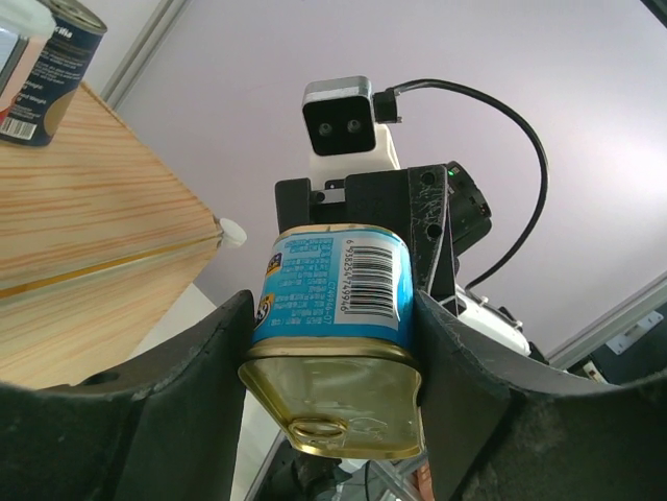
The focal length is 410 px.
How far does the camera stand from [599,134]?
0.711 metres

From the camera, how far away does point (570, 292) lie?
0.780 m

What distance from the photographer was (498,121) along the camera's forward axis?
73.8 cm

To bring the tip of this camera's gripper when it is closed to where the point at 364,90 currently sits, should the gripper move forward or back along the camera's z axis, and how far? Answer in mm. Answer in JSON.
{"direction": "forward", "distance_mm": 88}

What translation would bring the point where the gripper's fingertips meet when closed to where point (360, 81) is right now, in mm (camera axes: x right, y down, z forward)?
(16, -120, 92)

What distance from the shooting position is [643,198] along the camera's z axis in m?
0.721

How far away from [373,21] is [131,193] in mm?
580

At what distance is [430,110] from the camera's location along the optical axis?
75.4 centimetres

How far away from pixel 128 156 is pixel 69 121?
5.8 centimetres

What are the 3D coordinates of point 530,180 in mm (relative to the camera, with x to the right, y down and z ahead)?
(361, -132, 750)

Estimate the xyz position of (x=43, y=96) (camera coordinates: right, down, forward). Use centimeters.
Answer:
(-21.6, -11.4, 29.5)

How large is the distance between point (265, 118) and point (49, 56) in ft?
1.811

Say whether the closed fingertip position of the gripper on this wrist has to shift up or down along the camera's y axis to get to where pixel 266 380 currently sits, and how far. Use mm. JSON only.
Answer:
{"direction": "down", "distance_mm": 20}

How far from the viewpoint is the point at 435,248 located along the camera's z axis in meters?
0.213

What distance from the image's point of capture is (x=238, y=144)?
83.6 centimetres

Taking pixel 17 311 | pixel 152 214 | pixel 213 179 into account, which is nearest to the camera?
pixel 17 311

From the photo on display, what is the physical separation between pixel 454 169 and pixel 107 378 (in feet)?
0.938

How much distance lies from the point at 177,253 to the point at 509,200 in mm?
626

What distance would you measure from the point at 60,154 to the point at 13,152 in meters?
0.041

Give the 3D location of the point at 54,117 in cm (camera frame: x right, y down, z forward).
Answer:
(-22.2, -10.5, 31.5)

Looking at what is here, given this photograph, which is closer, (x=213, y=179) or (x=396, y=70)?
(x=396, y=70)

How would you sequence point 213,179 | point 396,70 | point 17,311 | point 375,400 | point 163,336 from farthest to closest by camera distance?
point 213,179 → point 396,70 → point 163,336 → point 17,311 → point 375,400

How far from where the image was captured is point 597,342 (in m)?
0.770

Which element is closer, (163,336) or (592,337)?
(163,336)

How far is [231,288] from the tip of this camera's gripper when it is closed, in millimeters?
798

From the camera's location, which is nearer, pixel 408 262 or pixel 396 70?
pixel 408 262

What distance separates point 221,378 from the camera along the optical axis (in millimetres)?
99
